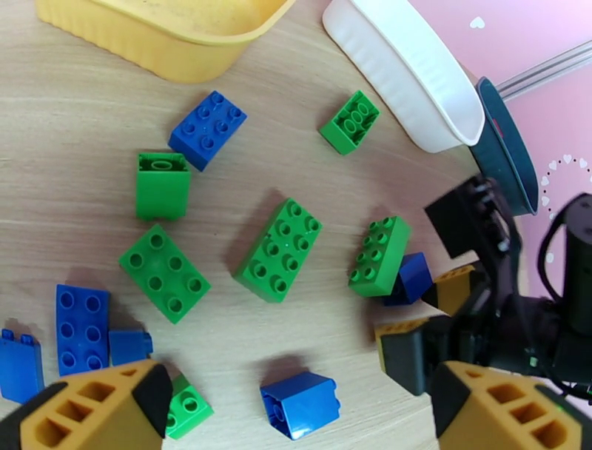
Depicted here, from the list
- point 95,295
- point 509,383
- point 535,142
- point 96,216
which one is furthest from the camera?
point 535,142

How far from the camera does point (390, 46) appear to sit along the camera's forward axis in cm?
25.9

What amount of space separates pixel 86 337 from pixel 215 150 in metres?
0.137

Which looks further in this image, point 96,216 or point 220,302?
point 220,302

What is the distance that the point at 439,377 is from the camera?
0.088 meters

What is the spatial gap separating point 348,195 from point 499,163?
0.306 metres

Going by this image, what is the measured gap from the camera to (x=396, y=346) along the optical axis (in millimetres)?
197

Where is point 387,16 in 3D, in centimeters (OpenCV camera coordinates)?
(12.9, -31.1, 35.2)

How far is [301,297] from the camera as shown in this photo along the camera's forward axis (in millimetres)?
220

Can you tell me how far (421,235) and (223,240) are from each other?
20.8 cm

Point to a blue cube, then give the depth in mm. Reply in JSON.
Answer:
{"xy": [300, 403], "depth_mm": 168}

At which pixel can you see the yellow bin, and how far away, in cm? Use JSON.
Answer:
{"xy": [171, 44], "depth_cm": 15.0}

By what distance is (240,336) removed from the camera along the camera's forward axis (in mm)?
191

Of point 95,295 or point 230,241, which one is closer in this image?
point 95,295

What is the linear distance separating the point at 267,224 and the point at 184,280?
7.2cm

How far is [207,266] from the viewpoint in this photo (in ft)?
0.623

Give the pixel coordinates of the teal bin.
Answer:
(506, 149)

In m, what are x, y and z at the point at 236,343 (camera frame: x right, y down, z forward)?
(-0.040, 0.071, 0.189)

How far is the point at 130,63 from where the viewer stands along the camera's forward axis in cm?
18.2

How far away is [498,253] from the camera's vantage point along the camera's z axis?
0.532ft
